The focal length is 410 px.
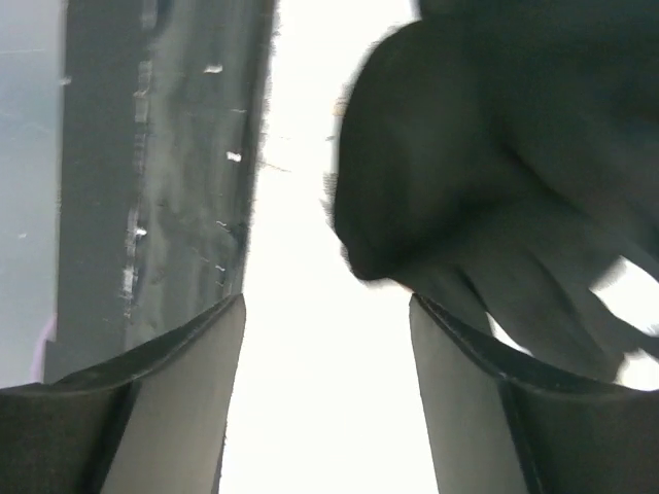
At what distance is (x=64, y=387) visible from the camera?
2.58 inches

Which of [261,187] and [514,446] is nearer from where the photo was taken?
[514,446]

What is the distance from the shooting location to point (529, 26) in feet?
0.642

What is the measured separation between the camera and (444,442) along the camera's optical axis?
10.5cm

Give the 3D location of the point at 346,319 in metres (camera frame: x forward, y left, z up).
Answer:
(0.256, -0.010, -0.043)

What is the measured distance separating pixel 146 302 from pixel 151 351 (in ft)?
0.666

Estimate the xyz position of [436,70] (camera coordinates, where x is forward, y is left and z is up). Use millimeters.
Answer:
(213, -56, 96)

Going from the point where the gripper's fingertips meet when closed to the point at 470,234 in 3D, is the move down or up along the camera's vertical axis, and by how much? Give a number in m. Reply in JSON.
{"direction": "up", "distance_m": 0.029}

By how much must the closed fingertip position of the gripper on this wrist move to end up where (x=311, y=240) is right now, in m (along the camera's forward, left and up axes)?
(0.099, 0.010, 0.026)

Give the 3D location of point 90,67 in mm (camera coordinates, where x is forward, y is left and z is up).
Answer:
(246, 147, 113)

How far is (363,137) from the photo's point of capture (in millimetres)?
228

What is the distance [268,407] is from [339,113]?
0.648ft

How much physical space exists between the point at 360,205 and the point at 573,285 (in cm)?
12.0

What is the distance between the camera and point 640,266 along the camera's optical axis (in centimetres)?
20.3

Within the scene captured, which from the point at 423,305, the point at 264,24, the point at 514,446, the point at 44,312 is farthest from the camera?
the point at 44,312

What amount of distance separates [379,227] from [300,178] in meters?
0.055

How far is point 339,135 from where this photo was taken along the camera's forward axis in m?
0.233

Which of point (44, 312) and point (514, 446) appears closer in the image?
point (514, 446)

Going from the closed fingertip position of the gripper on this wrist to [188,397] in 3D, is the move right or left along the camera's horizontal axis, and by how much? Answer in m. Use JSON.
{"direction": "left", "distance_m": 0.031}

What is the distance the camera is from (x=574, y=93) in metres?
0.191

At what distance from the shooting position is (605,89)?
0.615ft

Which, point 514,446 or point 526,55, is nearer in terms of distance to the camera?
point 514,446

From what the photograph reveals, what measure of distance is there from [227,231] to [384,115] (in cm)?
11.8

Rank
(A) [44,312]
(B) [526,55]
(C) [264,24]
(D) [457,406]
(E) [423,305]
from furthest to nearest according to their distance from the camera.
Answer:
(A) [44,312] → (C) [264,24] → (B) [526,55] → (E) [423,305] → (D) [457,406]

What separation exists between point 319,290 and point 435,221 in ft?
0.269

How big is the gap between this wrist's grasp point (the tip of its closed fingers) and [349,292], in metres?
0.103

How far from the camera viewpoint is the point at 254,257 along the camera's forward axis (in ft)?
0.841
